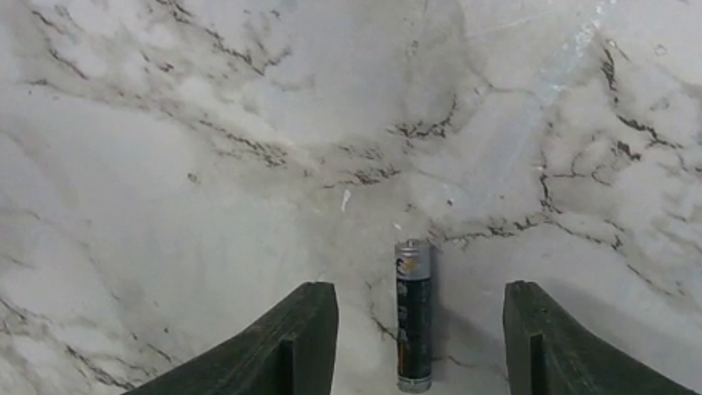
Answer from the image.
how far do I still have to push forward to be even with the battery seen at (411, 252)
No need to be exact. About 23 mm.
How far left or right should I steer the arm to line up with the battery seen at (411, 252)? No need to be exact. 3 mm left.
